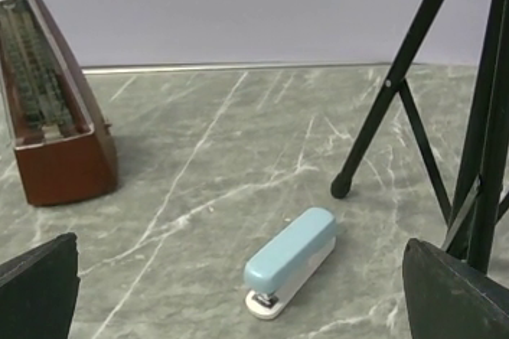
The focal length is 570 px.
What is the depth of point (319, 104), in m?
0.680
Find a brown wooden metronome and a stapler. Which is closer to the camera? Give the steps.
Brown wooden metronome: pixel (61, 133), depth ≈ 55.2 cm
Stapler: pixel (281, 267), depth ≈ 43.9 cm
Comparison: 43.9 < 55.2
Closer: stapler
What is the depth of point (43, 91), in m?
0.530
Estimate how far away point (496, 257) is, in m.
0.489
